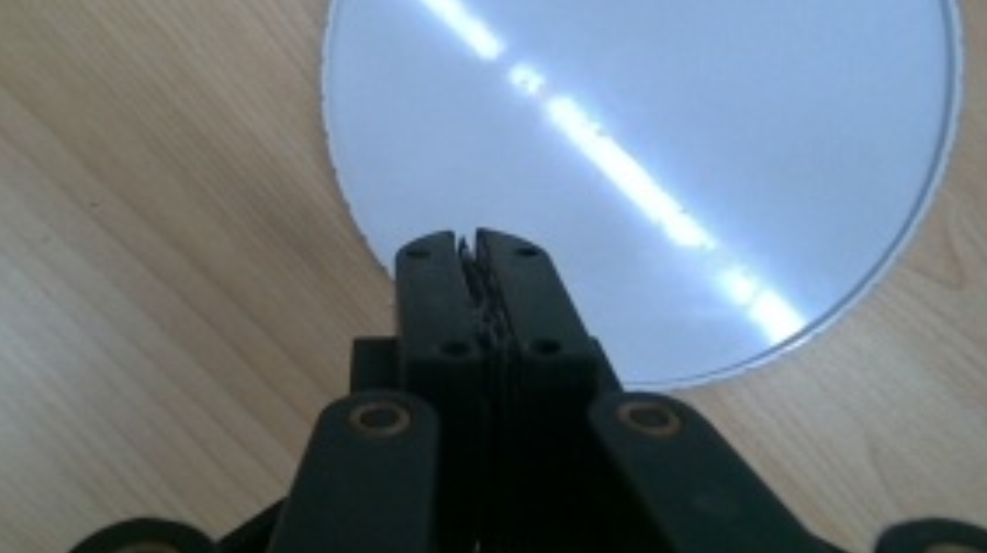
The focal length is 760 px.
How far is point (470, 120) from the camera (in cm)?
21.1
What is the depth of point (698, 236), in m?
0.21
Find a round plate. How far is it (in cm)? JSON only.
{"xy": [642, 47], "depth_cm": 20.8}
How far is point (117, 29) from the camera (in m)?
0.22
